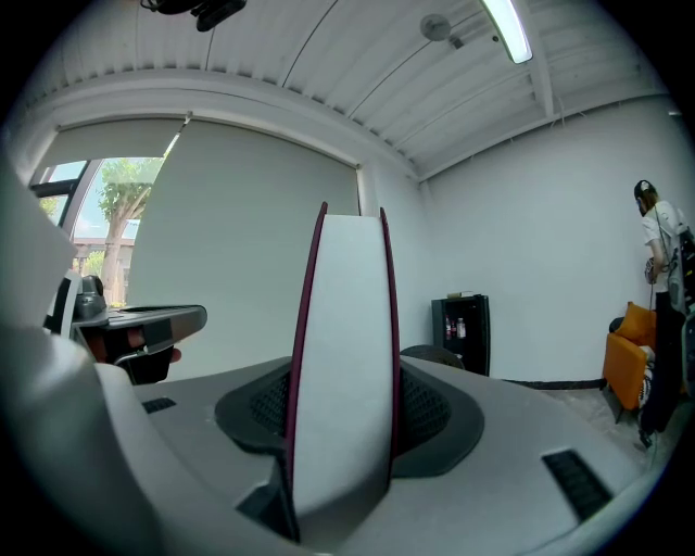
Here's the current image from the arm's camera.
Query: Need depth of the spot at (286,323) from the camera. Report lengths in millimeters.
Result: 1063 mm
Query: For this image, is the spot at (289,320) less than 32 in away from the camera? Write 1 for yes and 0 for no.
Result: 0
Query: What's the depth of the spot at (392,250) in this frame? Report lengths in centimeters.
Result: 148.3 cm
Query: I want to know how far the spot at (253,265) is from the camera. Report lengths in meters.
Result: 0.996 m
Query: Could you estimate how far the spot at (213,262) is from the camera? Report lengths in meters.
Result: 0.845 m
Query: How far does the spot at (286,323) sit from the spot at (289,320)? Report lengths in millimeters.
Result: 27 mm
